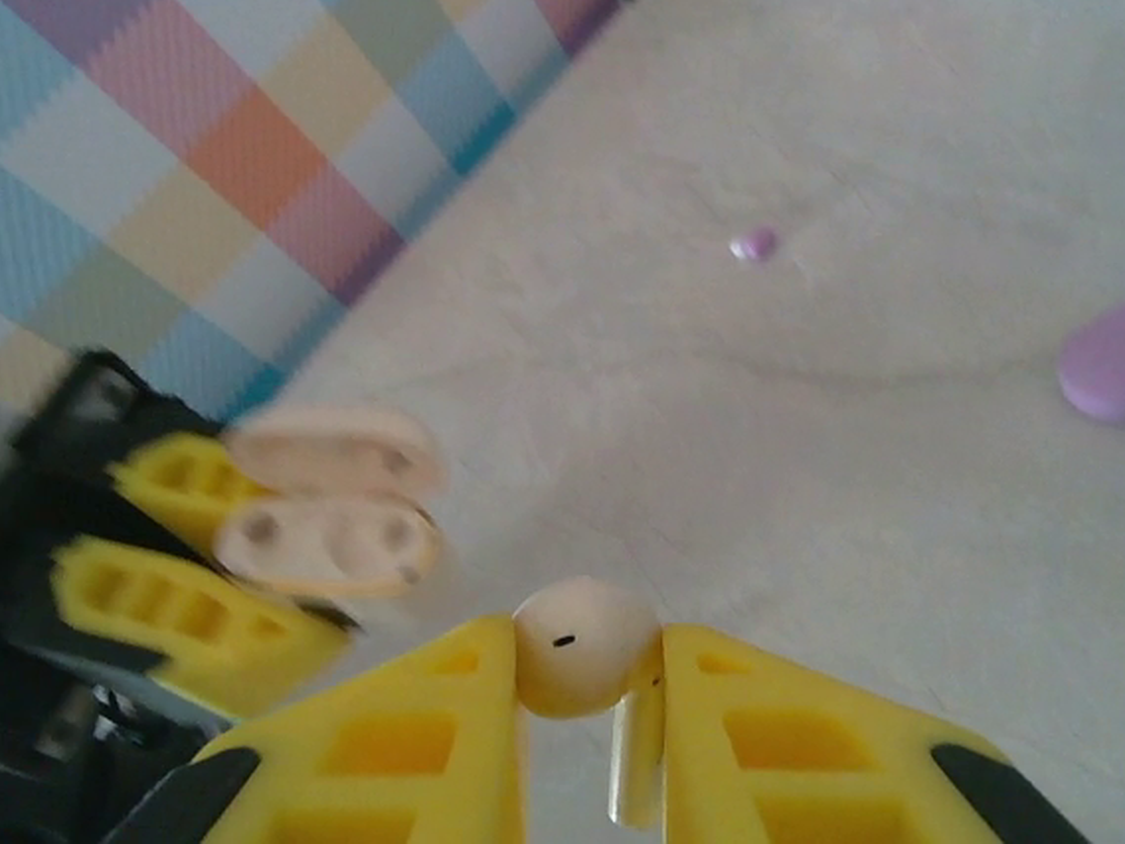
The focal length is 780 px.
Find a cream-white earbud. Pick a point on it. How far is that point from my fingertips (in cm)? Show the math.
Where the fingertips would meet: at (592, 665), depth ≈ 9.3 cm
Cream-white earbud: at (586, 643), depth ≈ 8.5 cm
Ahead = object depth - fingertip depth = 8.5 - 9.3 = -0.8 cm
Right of the fingertips ≈ -0.1 cm
Down from the fingertips ≈ -0.5 cm
Straight-line distance = √(ahead² + right² + down²) = √((-0.8)² + (-0.1)² + (-0.5)²) = 0.9 cm
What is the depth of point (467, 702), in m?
0.071
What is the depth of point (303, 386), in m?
0.643
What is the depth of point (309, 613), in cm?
17.4
